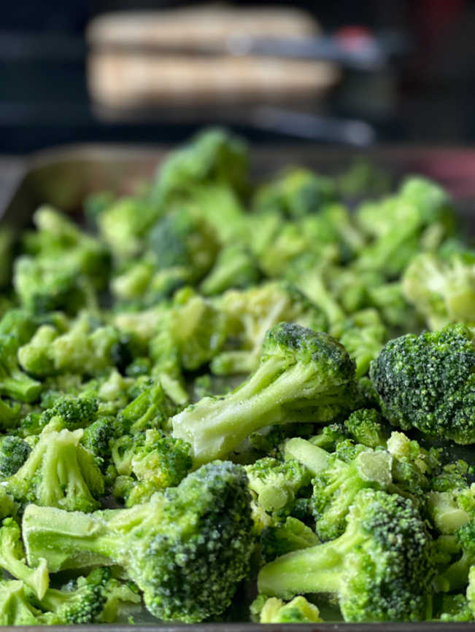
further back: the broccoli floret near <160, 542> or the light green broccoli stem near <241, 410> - The light green broccoli stem.
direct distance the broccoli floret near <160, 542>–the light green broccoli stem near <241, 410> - 6.4cm.
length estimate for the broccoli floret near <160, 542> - 6.4cm.
